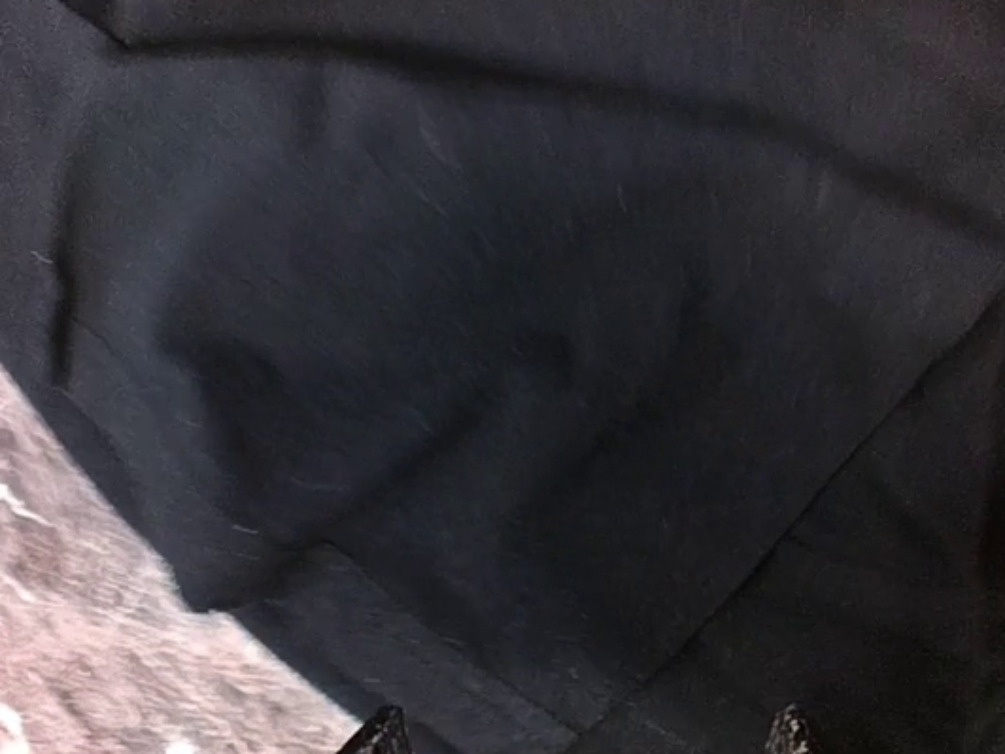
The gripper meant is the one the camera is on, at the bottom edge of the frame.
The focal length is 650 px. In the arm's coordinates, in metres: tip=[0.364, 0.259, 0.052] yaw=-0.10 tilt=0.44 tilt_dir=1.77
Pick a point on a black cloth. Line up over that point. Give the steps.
Black cloth: pixel (628, 354)
Spot straight below the gripper: (609, 673)
Offset right in the picture ≈ 0.004 m
Offset up in the picture ≈ 0.061 m
Picture right, in the arm's axes = (cos(yaw), sin(yaw)) = (cos(-0.10), sin(-0.10)) = (0.995, -0.100)
Picture up, in the arm's axes = (-sin(yaw), cos(yaw)) = (0.100, 0.995)
Move = offset right × picture right + offset up × picture up = 0.004 × (0.995, -0.100) + 0.061 × (0.100, 0.995) = (0.010, 0.060) m
Goal = tip + move = (0.364, 0.259) + (0.010, 0.060) = (0.374, 0.319) m
Length of the move = √(0.010² + 0.060²) = 0.061 m
Lined up before moving (within 0.02 m)? 0.061 ≥ 0.02, so no
